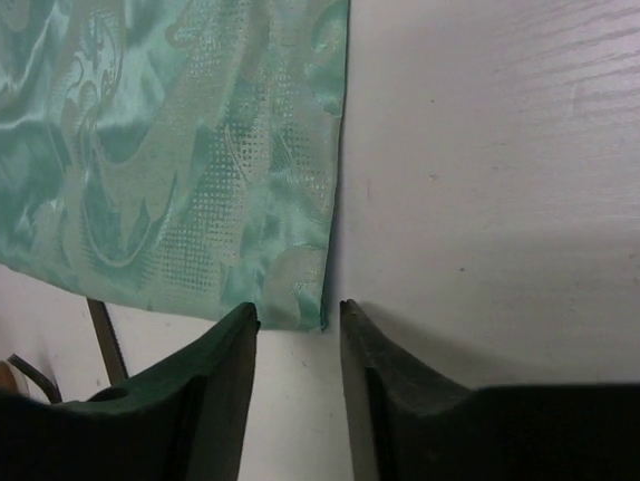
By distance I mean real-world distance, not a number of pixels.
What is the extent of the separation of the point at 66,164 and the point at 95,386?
0.152m

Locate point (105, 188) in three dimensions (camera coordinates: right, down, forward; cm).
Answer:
(-12.5, -3.0, 25.4)

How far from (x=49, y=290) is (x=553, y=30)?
0.357 metres

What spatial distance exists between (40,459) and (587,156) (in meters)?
0.120

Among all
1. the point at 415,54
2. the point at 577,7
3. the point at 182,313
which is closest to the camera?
the point at 577,7

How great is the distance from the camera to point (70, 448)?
0.040 meters

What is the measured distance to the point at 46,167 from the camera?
303mm

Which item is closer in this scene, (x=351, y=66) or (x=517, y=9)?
(x=517, y=9)

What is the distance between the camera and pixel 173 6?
201 mm

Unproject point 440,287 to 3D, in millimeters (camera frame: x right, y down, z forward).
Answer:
(37, 14, 134)

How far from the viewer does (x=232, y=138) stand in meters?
0.184

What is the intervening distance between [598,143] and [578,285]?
0.115 ft

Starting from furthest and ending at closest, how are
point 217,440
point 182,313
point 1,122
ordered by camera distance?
point 1,122, point 182,313, point 217,440

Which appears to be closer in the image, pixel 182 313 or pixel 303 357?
pixel 303 357

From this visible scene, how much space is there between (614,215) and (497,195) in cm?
2.8

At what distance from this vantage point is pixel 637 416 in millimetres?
32

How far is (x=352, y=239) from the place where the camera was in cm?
15.3

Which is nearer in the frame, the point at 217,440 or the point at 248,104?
the point at 217,440

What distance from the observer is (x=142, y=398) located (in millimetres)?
69

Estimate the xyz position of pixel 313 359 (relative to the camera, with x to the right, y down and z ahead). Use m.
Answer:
(-0.002, 0.046, 0.170)

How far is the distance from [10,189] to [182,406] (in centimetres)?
34.6

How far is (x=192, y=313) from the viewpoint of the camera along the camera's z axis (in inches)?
8.44

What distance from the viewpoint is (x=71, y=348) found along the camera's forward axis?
0.316 metres
